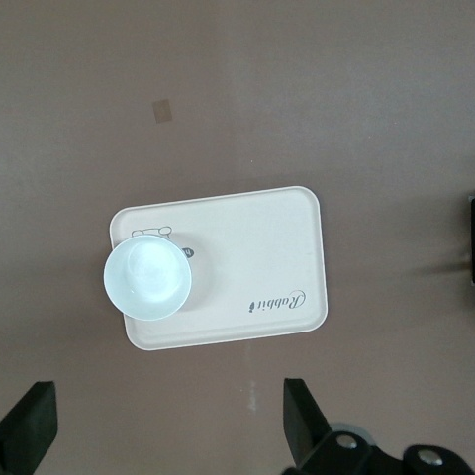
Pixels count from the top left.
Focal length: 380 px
the white bowl near (147,269) lateral displacement (centimetres): left 6.0
the white bowl near (147,269) distance along gripper axis (centimetres): 39.5
